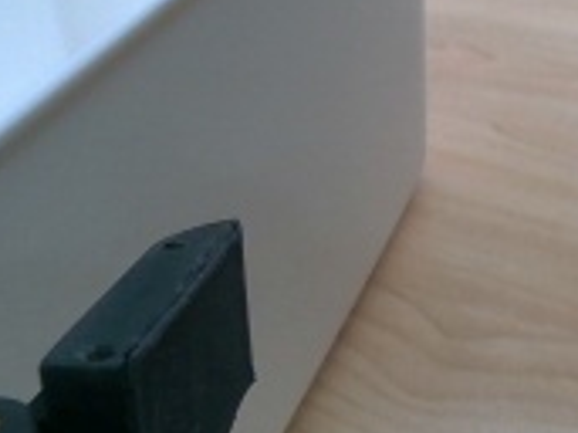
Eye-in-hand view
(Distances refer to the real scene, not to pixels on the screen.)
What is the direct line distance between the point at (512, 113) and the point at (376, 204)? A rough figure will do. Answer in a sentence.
The estimated distance from the point at (376, 204) to the point at (512, 113) is 106 millimetres.
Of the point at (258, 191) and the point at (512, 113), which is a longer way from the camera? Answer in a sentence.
Between the point at (258, 191) and the point at (512, 113), the greater distance from the camera belongs to the point at (512, 113).
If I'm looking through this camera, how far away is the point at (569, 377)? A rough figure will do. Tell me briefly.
The point at (569, 377) sits 219 millimetres from the camera.
